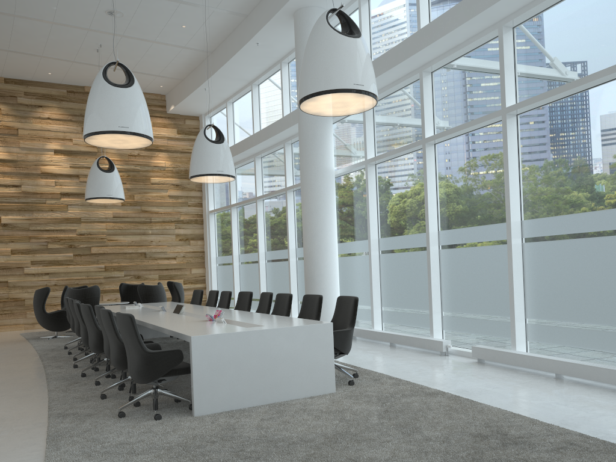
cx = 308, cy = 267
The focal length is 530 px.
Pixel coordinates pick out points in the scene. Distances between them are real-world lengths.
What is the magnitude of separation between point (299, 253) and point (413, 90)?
481cm

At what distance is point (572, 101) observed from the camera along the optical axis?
19.4 ft

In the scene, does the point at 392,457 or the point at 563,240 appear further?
the point at 563,240

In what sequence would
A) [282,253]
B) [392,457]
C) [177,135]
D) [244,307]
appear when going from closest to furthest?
[392,457], [244,307], [282,253], [177,135]

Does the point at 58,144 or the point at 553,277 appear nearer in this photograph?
the point at 553,277

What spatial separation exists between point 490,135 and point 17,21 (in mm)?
9967

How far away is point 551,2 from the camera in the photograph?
6.04m

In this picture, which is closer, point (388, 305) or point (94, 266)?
point (388, 305)

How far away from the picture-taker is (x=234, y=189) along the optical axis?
14972mm

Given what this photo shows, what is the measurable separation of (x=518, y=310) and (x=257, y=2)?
8.02m

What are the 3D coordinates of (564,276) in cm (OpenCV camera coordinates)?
(293, 10, 610)

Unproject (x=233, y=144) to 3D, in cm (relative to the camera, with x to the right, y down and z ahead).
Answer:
(-209, -348, 1499)

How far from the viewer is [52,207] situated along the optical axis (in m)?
14.5

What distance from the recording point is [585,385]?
546 centimetres

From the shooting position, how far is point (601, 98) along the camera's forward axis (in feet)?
18.4

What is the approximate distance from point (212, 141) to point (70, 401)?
18.8ft

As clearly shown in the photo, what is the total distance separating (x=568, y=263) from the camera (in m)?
6.05

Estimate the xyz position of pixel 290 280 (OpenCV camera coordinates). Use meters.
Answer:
(-0.41, 0.29, 12.22)

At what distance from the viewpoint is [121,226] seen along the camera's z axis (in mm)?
15311

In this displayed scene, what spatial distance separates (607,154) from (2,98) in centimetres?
1444

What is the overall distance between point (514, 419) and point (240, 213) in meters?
11.4

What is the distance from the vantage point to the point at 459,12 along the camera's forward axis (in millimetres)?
6729

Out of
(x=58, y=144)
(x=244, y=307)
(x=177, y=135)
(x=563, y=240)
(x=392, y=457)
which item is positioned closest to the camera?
(x=392, y=457)
